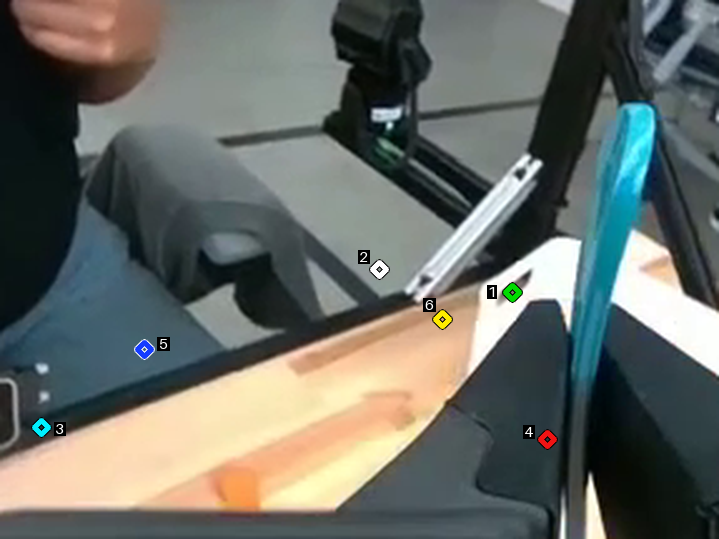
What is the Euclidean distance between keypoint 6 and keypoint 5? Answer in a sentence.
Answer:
A string stretched from keypoint 6 to keypoint 5 would measure 8.9 in.
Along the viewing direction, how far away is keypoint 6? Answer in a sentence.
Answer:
From where the picture was taken, keypoint 6 is about 25.2 in away.
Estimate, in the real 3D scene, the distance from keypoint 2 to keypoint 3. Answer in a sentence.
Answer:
The actual distance between keypoint 2 and keypoint 3 is close to 70.1 in.
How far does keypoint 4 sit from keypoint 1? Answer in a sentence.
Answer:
distance from keypoint 1 to keypoint 4 is roughly 20.4 in
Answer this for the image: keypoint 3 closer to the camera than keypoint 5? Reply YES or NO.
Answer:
YES
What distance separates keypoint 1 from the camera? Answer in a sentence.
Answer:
The camera's distance to keypoint 1 comes out to 22.7 in.
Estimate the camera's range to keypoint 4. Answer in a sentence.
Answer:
Measured from the camera, keypoint 4 is 2.7 in away.
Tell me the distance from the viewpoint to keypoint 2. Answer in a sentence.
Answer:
In this image, the depth of keypoint 2 is roughly 88.7 in.
